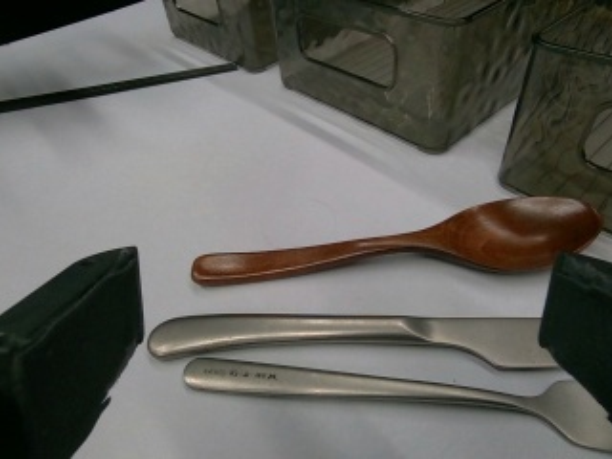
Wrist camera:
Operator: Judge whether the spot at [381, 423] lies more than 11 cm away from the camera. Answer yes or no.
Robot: yes
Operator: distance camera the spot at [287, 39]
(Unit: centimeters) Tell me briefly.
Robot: Approximately 28.8 cm.
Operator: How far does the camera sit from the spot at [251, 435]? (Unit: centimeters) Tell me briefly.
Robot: Looks like 14.7 cm.
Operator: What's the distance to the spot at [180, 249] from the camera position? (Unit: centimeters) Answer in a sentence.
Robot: The depth is 21.5 cm.
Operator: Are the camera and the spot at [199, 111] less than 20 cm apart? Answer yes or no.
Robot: no
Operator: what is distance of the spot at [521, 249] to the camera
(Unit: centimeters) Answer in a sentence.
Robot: Its depth is about 17.9 cm.
